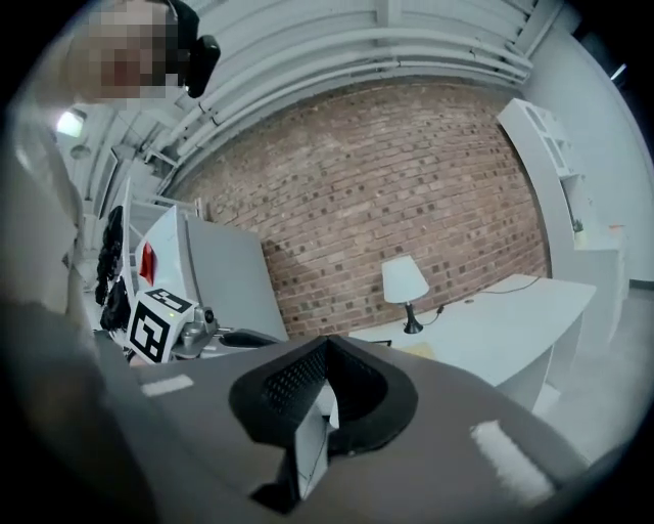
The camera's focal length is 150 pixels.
1. I'd like the distance from the camera to the surface at x=399, y=278.
64cm.
2. Taking 40cm as the threshold, is the surface at x=343, y=224 beyond it from the camera? Write 1 for yes and 0 for no.
1
3. Give me the depth of the surface at x=308, y=138.
92cm.
4. In this picture, how far from the camera is the surface at x=356, y=336?
82cm.
5. How far from the camera would you say the surface at x=250, y=177 is?
101cm.
6. What's the z-distance of the surface at x=326, y=304 from the camera?
92cm.
7. Give the depth of the surface at x=312, y=222 relative to the camera.
93cm.
